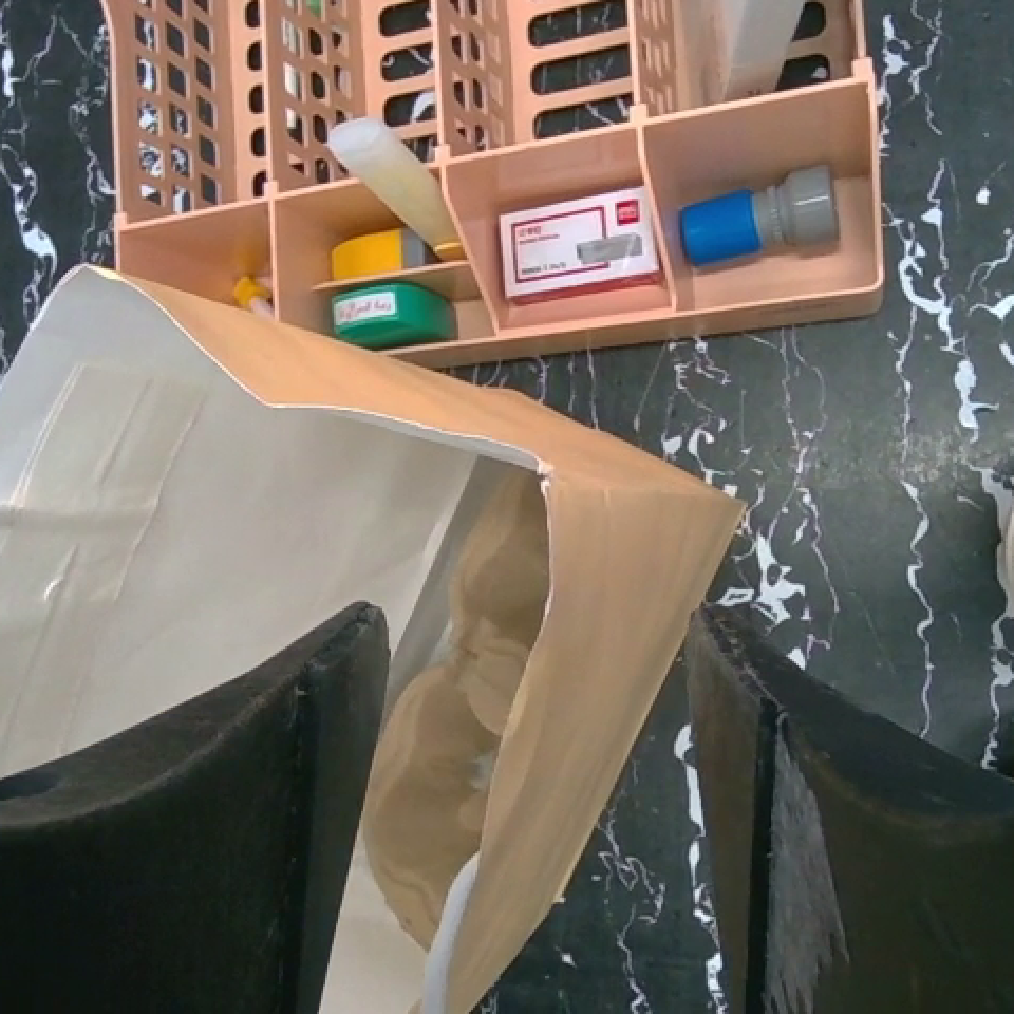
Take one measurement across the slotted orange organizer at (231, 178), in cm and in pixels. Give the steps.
Physical size ~ 33.5 cm
Edge pixels: (119, 183), (877, 183)
Apparent size = 877 - 119 = 758 px
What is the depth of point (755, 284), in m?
0.41
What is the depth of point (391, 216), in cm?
40.2
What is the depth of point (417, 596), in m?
0.40
